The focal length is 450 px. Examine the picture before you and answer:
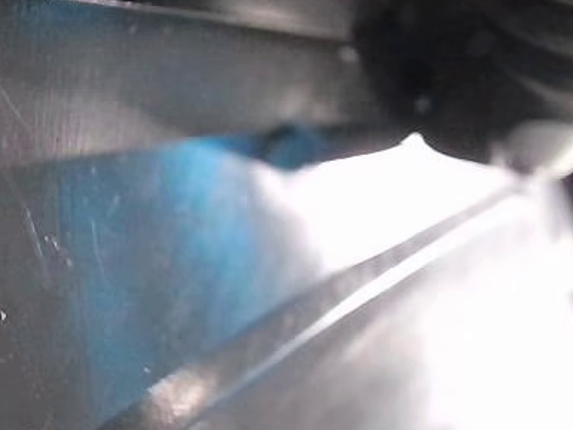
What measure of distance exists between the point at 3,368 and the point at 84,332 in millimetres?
13

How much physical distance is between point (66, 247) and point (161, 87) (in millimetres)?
36

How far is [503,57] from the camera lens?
0.084 m

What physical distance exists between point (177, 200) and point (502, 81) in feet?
0.221

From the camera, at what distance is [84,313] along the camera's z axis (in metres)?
0.078

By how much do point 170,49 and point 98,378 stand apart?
6.3 cm

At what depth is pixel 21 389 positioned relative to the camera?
70 millimetres

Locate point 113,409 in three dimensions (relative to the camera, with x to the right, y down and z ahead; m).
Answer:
(-0.030, 0.033, 0.079)

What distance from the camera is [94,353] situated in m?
0.078

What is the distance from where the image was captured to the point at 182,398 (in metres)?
0.086

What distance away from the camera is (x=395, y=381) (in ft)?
0.404

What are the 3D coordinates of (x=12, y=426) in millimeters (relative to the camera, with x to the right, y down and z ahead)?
(-41, 31, 68)

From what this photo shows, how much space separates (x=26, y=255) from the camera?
0.073 meters

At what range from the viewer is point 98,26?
0.263ft

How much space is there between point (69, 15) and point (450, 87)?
0.081 meters

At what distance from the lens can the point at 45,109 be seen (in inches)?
2.94

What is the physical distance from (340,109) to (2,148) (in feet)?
0.260

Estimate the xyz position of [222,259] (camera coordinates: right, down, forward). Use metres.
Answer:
(-0.014, 0.009, 0.097)
